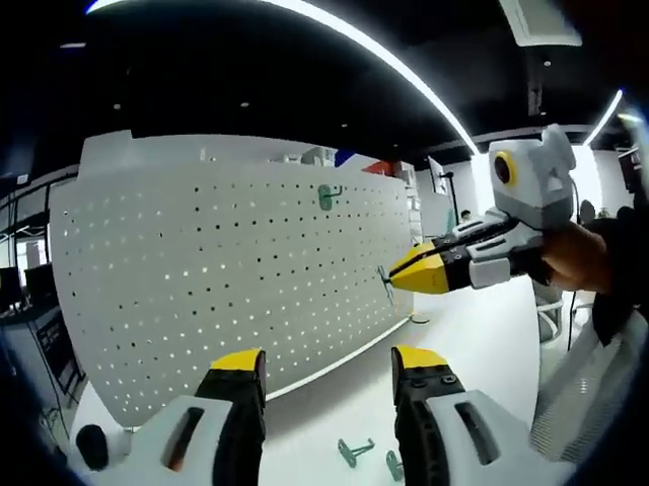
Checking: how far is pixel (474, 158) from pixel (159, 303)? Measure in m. 6.191 m.
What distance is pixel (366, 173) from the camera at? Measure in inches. 16.7 in.
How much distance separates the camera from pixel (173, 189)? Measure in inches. 8.3 in.
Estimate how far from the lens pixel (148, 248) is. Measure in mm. 193 mm.
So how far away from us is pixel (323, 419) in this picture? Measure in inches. 9.3 in.
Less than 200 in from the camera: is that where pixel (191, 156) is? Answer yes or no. Yes.
